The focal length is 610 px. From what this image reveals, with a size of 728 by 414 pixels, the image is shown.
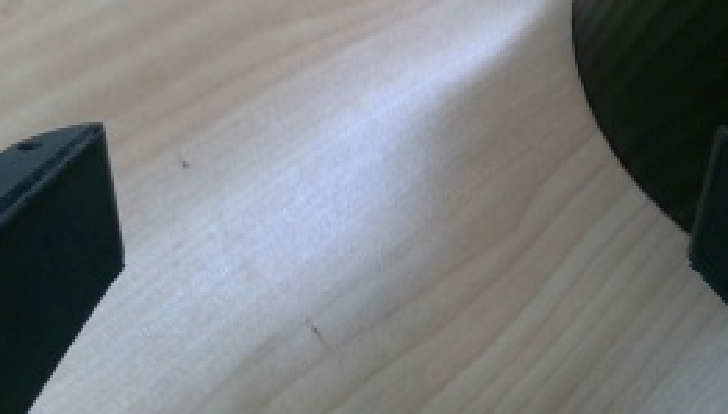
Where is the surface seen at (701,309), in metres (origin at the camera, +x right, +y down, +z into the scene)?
(0.114, 0.035, 0.204)

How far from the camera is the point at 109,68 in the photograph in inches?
8.37

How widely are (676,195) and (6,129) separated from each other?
228 millimetres

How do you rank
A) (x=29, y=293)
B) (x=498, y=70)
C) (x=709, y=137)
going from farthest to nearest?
(x=498, y=70) → (x=709, y=137) → (x=29, y=293)

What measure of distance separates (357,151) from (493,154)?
1.92 inches

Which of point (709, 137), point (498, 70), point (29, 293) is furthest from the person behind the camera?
point (498, 70)

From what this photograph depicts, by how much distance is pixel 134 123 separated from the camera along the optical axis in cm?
20.7

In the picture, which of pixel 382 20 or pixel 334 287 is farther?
pixel 382 20

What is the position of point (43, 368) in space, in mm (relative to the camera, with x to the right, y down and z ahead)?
(-39, 20, 76)

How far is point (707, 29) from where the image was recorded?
15.8 cm

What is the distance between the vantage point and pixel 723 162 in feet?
0.278

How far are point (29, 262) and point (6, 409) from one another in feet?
0.054

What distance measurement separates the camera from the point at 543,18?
235 mm

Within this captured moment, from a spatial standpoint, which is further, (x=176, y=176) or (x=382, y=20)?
(x=382, y=20)

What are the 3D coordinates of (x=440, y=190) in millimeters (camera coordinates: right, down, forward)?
(27, -6, 209)

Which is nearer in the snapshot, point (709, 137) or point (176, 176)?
point (709, 137)

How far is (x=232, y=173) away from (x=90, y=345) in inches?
2.67

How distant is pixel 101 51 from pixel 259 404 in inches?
5.30

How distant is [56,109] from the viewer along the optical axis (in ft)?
0.677

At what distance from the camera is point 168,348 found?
0.613 feet

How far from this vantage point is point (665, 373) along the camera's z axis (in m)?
0.197

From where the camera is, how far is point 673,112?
183 mm

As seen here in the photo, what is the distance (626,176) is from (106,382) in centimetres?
18.6
